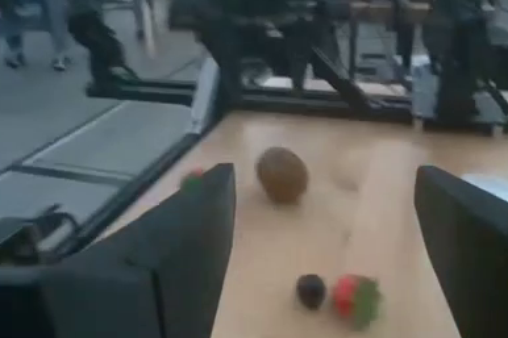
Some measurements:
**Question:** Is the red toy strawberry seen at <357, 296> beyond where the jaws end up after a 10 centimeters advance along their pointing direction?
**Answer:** Yep

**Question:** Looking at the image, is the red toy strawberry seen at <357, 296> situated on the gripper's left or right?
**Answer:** right

